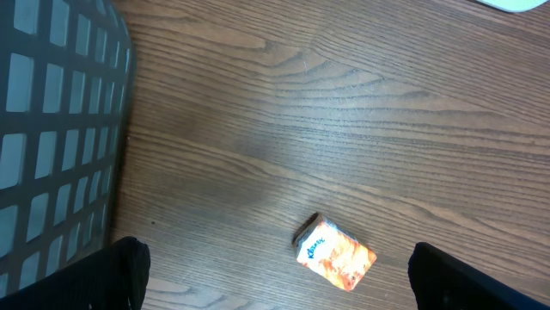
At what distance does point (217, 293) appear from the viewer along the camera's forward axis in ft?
1.051

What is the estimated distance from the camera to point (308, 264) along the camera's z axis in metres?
0.294

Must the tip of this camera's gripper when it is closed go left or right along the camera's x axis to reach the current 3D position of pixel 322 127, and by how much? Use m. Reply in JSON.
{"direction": "right", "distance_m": 0.051}

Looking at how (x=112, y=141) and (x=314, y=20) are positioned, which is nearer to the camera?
(x=112, y=141)

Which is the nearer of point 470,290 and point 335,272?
point 470,290

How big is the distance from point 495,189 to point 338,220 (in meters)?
0.189

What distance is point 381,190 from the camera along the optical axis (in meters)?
0.316

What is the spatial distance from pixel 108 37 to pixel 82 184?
0.111m

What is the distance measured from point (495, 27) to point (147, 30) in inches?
14.67

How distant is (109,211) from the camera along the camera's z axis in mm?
284

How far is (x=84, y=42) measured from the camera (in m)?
0.174

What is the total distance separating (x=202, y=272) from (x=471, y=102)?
35.9cm

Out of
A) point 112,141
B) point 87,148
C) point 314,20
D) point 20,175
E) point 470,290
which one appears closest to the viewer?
point 470,290

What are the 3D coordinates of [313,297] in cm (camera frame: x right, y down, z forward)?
(4.3, 16.6, 32.7)

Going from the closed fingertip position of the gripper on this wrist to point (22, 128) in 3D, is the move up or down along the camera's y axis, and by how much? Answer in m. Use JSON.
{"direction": "up", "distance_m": 0.047}

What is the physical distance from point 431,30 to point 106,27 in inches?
12.22

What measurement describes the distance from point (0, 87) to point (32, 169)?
0.158 feet

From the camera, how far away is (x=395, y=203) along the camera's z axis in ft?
1.046

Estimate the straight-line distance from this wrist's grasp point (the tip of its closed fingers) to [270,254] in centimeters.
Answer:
23.6

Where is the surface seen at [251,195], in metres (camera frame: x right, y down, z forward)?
(-0.028, 0.044, 0.309)

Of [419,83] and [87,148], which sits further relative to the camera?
[419,83]

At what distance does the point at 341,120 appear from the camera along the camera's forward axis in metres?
0.305

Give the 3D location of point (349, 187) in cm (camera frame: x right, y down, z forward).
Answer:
(8.2, 3.5, 31.4)

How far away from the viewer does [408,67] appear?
302mm

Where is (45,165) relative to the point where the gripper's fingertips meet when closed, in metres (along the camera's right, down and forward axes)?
(-0.131, -0.028, 0.063)

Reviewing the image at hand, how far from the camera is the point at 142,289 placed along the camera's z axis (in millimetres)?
96

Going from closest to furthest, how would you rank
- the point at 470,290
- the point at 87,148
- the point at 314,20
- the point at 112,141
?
the point at 470,290
the point at 87,148
the point at 112,141
the point at 314,20
